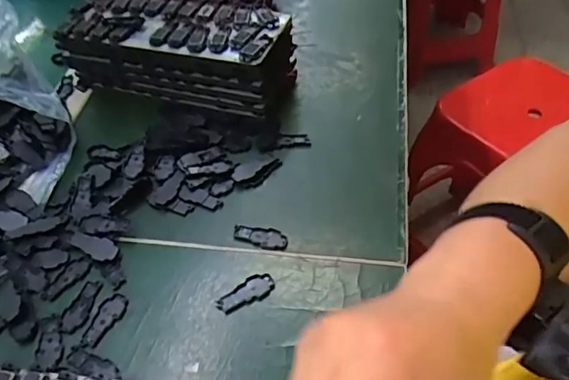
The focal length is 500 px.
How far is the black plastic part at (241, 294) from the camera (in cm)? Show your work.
Edges: (215, 305), (274, 280)
Actual span ≈ 4.1 cm
Span in pixels = √((274 − 215)² + (305 − 280)²) = 64 px
Depth = focal length × actual span / span in pixels = 500 × 4.1 / 64 = 32.0 cm
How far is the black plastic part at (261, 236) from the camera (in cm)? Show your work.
Edges: (233, 235), (288, 240)
Actual span ≈ 3.9 cm
Span in pixels = √((288 − 233)² + (240 − 235)²) = 55 px
Depth = focal length × actual span / span in pixels = 500 × 3.9 / 55 = 35.5 cm
